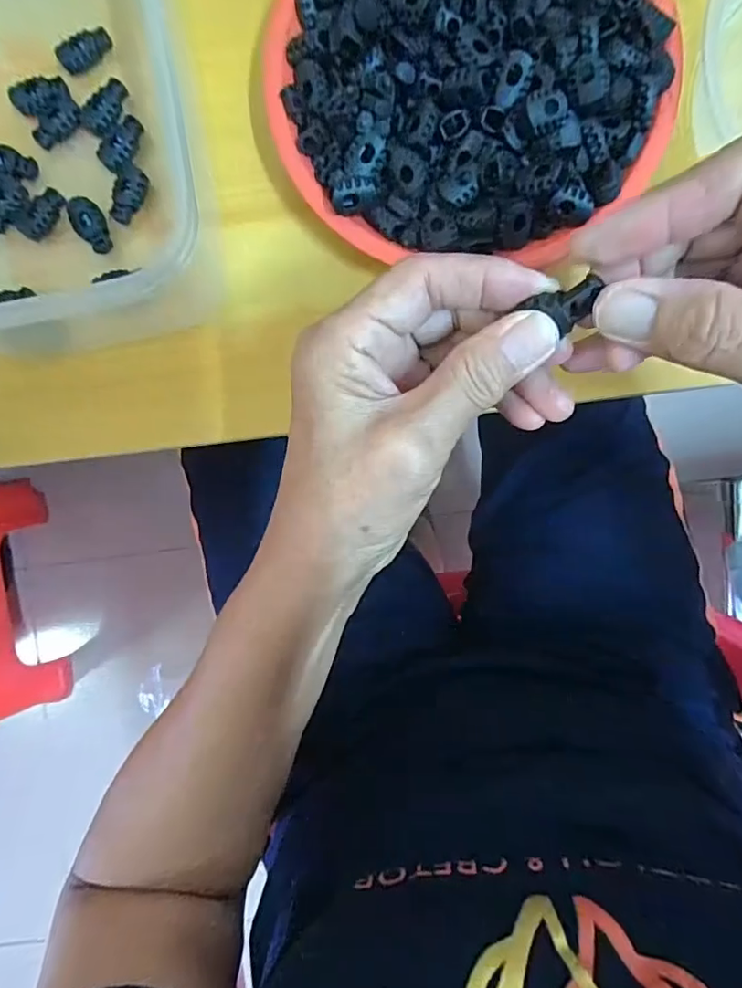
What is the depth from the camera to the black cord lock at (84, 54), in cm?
27.7
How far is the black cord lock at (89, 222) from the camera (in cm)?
28.2
